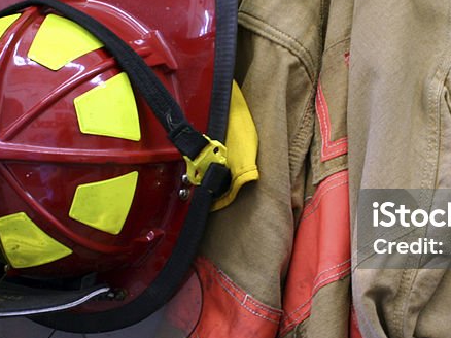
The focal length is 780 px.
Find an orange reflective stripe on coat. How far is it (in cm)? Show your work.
Location: (317, 248)
Endpoints: (286, 333), (343, 170)
Size in the image = √((343 − 286)² + (333 − 170)²) = 173 px
Actual size ≈ 15.4 cm
Distance = focal length × actual size ÷ size in the image = 780 × 15.4 ÷ 173 = 69.4 cm
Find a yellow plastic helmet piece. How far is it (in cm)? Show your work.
Location: (61, 42)
Endpoints: (28, 49), (94, 37)
Size in the image = √((94 − 28)² + (49 − 37)²) = 67 px
Actual size ≈ 5.5 cm
Distance = focal length × actual size ÷ size in the image = 780 × 5.5 ÷ 67 = 64.0 cm
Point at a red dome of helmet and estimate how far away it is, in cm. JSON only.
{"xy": [58, 143], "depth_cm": 62.7}
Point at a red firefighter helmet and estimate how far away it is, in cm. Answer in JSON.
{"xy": [79, 107], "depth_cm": 63.2}
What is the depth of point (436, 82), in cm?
66.8
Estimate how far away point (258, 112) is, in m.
0.727
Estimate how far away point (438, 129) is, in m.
0.660
